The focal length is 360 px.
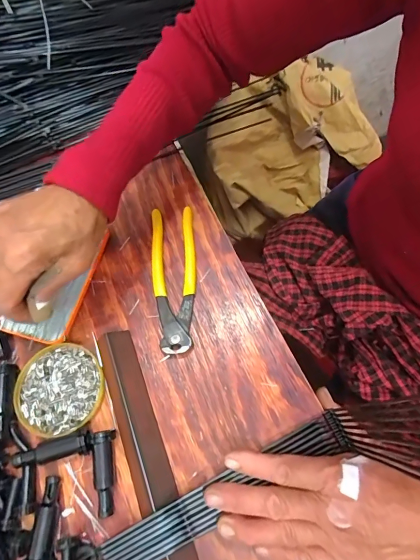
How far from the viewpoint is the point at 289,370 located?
35.3 centimetres

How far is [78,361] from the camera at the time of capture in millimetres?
366

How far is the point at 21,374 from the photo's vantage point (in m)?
0.362

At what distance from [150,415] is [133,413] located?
0.051 feet

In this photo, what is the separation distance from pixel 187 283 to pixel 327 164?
549mm

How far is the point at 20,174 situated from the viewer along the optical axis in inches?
18.04

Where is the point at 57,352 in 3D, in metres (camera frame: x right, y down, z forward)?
(-0.154, 0.073, 0.369)

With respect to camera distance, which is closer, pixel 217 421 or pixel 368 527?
pixel 368 527

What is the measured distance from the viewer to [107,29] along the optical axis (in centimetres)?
50.6

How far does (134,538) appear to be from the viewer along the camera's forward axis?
296 mm

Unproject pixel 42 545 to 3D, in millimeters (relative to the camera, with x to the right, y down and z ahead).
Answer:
(-135, 214, 302)

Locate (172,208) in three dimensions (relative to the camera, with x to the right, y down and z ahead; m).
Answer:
(-0.045, -0.086, 0.429)

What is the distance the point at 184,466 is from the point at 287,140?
2.296 feet

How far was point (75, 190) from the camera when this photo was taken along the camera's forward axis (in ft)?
0.955

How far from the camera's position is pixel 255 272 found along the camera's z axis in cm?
57.2

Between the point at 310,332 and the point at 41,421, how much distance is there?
0.395 m

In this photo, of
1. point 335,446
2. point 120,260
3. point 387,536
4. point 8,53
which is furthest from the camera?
point 8,53

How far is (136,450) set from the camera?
33.9 centimetres

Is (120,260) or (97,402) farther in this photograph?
(120,260)

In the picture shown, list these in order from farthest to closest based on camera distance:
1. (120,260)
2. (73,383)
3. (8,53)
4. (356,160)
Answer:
1. (356,160)
2. (8,53)
3. (120,260)
4. (73,383)

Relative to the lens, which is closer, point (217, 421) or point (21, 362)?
point (217, 421)

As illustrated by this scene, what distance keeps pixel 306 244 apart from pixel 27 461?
438 mm

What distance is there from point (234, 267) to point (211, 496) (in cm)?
21.5
